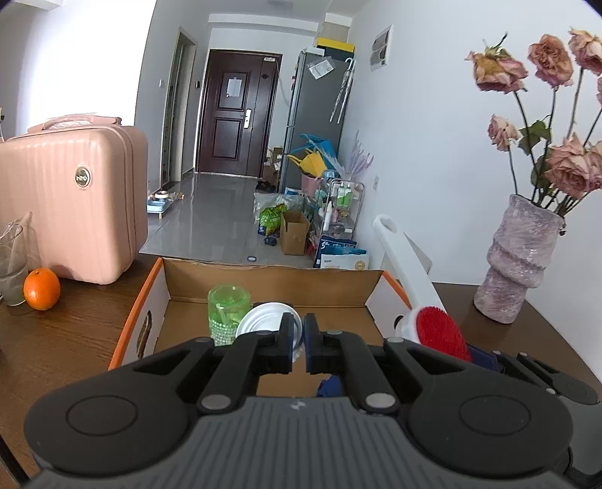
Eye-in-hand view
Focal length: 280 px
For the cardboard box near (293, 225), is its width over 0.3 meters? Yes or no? no
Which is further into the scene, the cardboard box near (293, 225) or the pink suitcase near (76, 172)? the cardboard box
